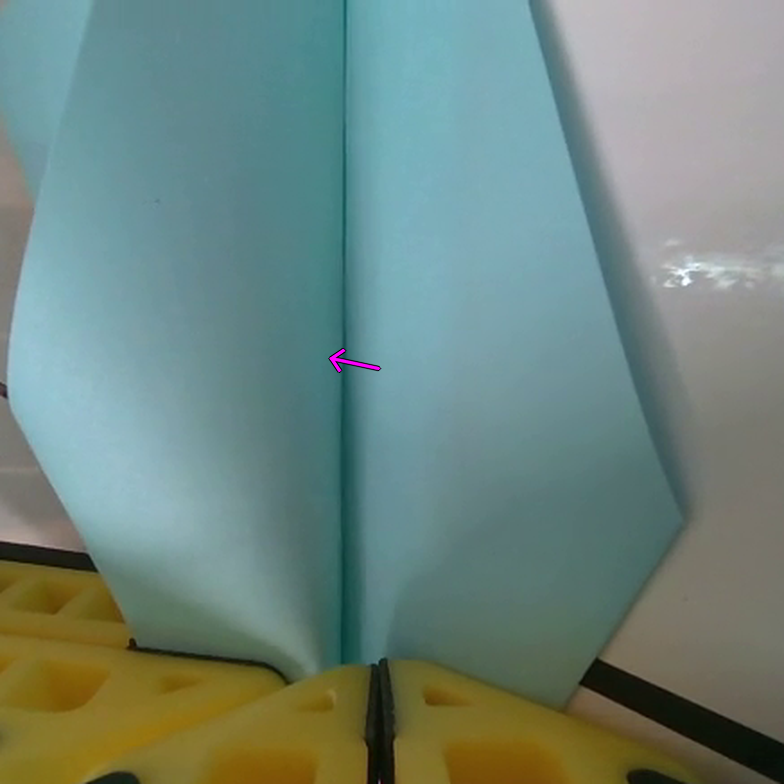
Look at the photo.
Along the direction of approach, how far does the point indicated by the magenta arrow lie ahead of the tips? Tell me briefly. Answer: Estimated 0.7 inches.
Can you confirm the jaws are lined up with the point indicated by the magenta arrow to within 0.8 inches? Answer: nope
